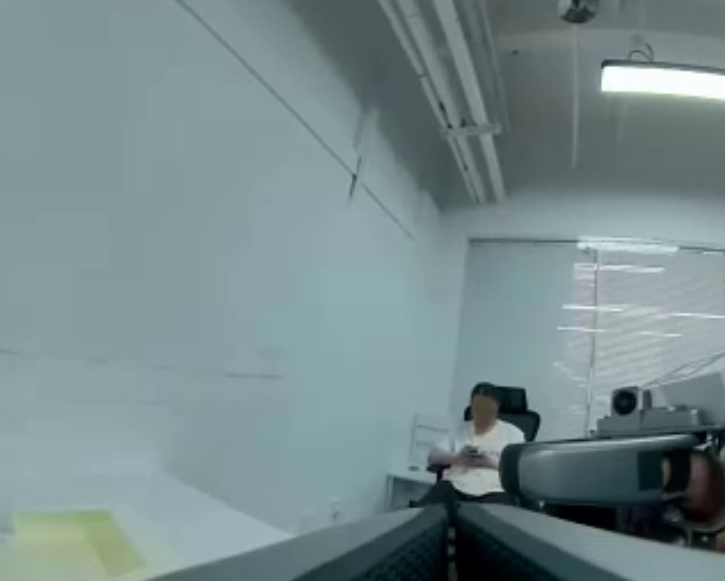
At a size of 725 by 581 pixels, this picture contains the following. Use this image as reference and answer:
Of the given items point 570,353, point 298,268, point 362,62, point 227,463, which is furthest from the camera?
point 570,353

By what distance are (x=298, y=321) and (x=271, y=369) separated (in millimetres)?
252

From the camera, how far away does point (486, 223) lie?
288.0 centimetres

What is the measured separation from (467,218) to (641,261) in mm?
1521

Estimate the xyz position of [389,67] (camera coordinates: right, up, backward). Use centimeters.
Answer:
(12.7, 152.4, -220.5)

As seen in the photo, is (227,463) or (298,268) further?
(298,268)

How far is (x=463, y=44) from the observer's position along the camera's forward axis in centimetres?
152.7

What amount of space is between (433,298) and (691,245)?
2196 mm

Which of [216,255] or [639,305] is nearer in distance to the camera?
[216,255]

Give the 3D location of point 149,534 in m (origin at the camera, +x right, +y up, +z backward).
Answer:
(-0.467, -0.474, -0.585)

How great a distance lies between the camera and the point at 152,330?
99.4 cm

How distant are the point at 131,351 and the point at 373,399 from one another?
4.866 feet

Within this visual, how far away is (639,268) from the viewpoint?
2130 mm

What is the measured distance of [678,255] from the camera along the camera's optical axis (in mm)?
1986

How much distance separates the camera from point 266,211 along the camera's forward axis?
4.564ft

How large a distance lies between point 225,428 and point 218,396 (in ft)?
0.402

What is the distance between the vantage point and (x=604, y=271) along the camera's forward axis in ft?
7.449

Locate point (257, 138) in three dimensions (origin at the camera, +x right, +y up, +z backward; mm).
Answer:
(-417, 586, -1329)

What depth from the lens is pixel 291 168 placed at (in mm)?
1501

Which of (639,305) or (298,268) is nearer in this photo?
(298,268)

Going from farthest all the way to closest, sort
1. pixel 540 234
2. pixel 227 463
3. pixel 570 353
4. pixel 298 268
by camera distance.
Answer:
pixel 540 234
pixel 570 353
pixel 298 268
pixel 227 463

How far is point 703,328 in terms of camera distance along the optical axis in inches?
69.34

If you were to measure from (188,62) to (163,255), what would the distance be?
24.64 inches
